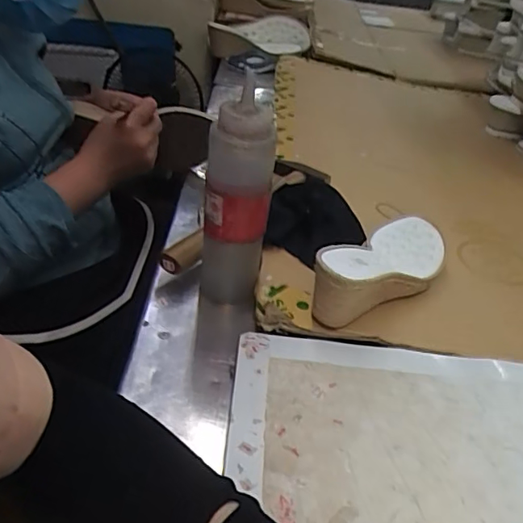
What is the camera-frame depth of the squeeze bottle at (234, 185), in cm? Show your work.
Edge pixels: (248, 68), (227, 304)
Actual span parallel to the image plane ≈ 21.3 cm
Span in pixels = √((248 − 227)² + (304 − 68)²) = 237 px
Focal length ≈ 530 px
Depth = focal length × actual span ÷ span in pixels = 530 × 21.3 ÷ 237 = 47.6 cm
